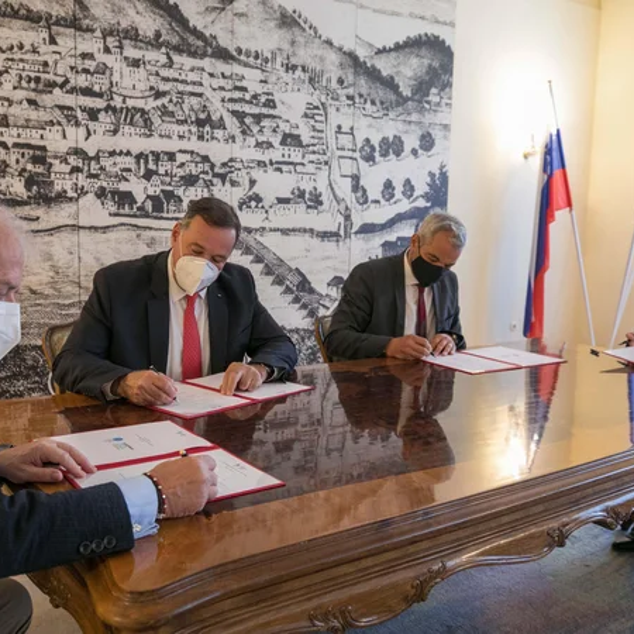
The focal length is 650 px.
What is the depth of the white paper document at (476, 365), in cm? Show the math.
Endpoints: (422, 360), (518, 367)
Actual span: about 36.2 cm
Span in pixels = sqrt((518 - 422)^2 + (367 - 360)^2) = 96 px
Distance from the camera = focal length * actual span / span in pixels = 650 * 36.2 / 96 = 245.1 cm
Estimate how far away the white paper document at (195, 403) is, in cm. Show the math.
Endpoints: (152, 407), (250, 402)
Actual span: about 26.4 cm
Span in pixels = sqrt((250 - 152)^2 + (407 - 402)^2) = 98 px
Distance from the camera = focal length * actual span / span in pixels = 650 * 26.4 / 98 = 175.1 cm
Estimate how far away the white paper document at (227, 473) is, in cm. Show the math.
Endpoints: (72, 482), (283, 485)
Actual span: about 38.9 cm
Span in pixels = sqrt((283 - 72)^2 + (485 - 482)^2) = 211 px
Distance from the camera = focal length * actual span / span in pixels = 650 * 38.9 / 211 = 119.8 cm
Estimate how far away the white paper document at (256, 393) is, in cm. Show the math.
Endpoints: (186, 380), (294, 393)
Actual span: about 32.8 cm
Span in pixels = sqrt((294 - 186)^2 + (393 - 380)^2) = 109 px
Distance from the camera = focal length * actual span / span in pixels = 650 * 32.8 / 109 = 195.6 cm
